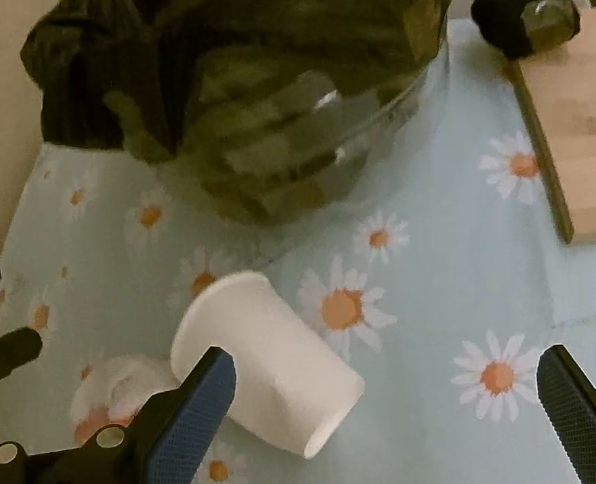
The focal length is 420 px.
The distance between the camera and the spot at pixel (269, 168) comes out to 212 mm.
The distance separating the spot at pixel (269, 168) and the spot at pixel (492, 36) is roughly 217 mm.
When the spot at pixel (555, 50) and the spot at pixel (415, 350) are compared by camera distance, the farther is the spot at pixel (555, 50).
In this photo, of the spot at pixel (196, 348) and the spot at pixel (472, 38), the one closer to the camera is the spot at pixel (196, 348).
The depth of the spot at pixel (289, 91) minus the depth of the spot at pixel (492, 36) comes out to -111 mm.
